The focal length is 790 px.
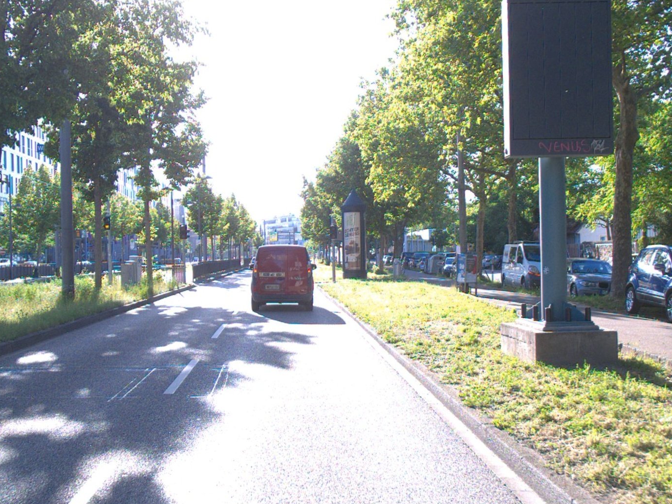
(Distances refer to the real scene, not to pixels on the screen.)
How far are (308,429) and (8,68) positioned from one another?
8.51 metres

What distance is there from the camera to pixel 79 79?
50.3 ft

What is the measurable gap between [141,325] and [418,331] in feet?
21.2

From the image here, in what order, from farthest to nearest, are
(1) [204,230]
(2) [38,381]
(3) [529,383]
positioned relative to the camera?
1. (1) [204,230]
2. (2) [38,381]
3. (3) [529,383]

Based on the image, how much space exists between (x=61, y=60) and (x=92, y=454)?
33.9 feet

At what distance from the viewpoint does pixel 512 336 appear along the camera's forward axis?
10.7 meters

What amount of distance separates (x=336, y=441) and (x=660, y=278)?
14.1m

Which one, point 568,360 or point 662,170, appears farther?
point 662,170

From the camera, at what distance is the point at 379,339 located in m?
14.3

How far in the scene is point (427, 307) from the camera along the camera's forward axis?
63.6ft

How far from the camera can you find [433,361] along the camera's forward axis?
1051 cm

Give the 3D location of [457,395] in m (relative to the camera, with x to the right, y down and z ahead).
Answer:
(1.25, 1.40, 8.13)

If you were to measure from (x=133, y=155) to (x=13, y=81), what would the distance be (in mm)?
19934

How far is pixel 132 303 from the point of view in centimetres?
2260

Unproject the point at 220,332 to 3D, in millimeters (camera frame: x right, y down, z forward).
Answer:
(-2300, 1516, 15568)

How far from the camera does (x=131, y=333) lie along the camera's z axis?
15.3 meters

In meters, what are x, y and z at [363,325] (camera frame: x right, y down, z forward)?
(0.59, 1.53, 17.20)

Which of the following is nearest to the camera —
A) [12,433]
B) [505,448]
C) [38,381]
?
[505,448]

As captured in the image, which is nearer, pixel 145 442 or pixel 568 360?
pixel 145 442

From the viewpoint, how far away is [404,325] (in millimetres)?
15426

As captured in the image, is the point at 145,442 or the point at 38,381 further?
the point at 38,381

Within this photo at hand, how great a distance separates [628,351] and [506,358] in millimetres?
1544

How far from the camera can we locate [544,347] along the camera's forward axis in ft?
31.6
